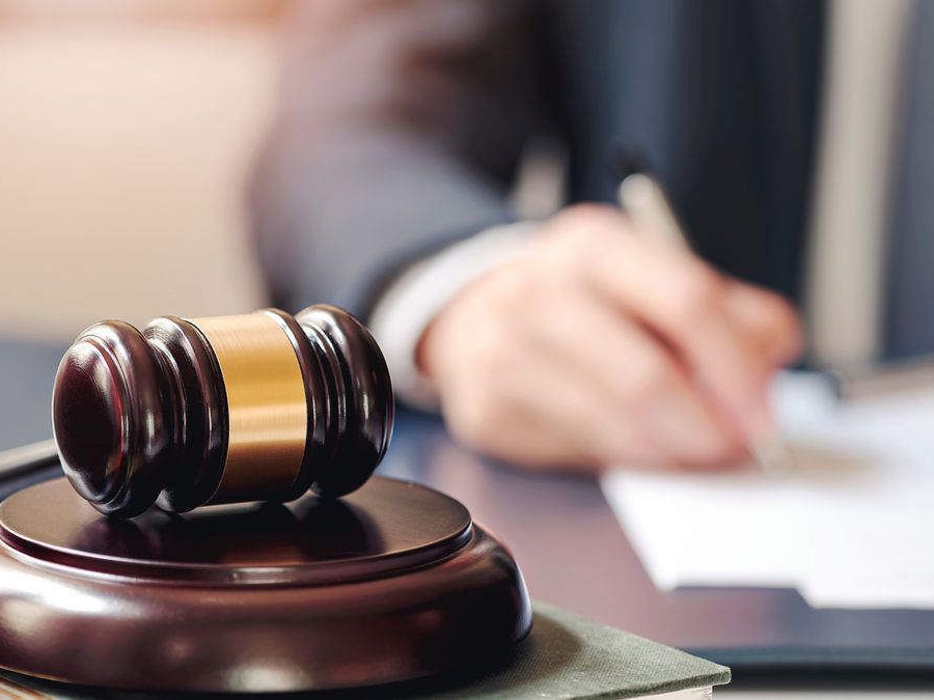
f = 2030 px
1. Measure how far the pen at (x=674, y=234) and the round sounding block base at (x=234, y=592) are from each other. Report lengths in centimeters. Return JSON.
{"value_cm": 34.4}
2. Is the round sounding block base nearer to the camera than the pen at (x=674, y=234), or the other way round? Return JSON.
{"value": "round sounding block base"}
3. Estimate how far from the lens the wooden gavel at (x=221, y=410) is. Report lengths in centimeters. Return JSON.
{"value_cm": 37.2}
